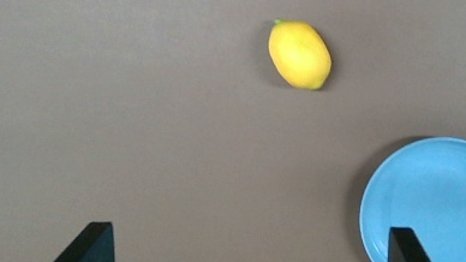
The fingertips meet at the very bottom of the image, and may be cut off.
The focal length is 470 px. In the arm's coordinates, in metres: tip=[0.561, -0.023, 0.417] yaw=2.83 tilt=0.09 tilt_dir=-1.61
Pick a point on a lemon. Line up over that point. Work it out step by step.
Lemon: at (299, 53)
Spot straight below the gripper: (281, 121)
Offset right in the image ≈ 0.023 m
Offset up in the image ≈ 0.082 m
Image right, in the arm's axes = (cos(yaw), sin(yaw)) = (cos(2.83), sin(2.83)) = (-0.952, 0.307)
Image up, in the arm's axes = (-sin(yaw), cos(yaw)) = (-0.307, -0.952)
Move = offset right × image right + offset up × image up = 0.023 × (-0.952, 0.307) + 0.082 × (-0.307, -0.952) = (-0.047, -0.071) m
Target = tip + move = (0.561, -0.023) + (-0.047, -0.071) = (0.514, -0.094) m
Length of the move = √((-0.047)² + (-0.071)²) = 0.085 m
Lined up to begin with (within 0.02 m)? 0.085 ≥ 0.02, so no
